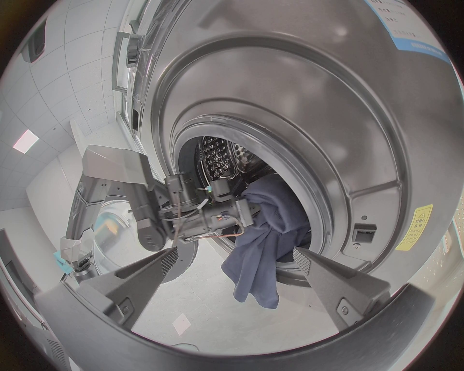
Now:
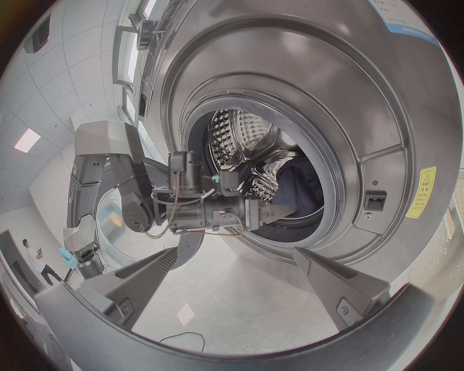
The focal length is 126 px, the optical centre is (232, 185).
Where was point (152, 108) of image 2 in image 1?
[143, 124]
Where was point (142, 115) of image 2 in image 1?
[135, 129]
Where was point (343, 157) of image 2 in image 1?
[330, 191]
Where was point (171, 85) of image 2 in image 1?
[159, 105]
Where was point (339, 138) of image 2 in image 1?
[327, 174]
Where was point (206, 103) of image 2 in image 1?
[192, 128]
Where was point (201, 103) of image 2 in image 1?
[187, 127]
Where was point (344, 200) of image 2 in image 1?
[331, 232]
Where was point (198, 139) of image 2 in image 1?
[189, 158]
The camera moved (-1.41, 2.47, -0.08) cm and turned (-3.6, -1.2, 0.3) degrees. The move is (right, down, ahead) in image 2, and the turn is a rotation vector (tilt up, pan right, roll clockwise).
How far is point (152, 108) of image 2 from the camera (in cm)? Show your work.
Same point in image 1: (143, 124)
Lens distortion: too large to triangulate
Depth by eye ≈ 23.3 cm
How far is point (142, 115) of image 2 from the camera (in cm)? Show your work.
Same point in image 1: (135, 129)
Lens distortion: too large to triangulate
Depth by eye ≈ 29.8 cm
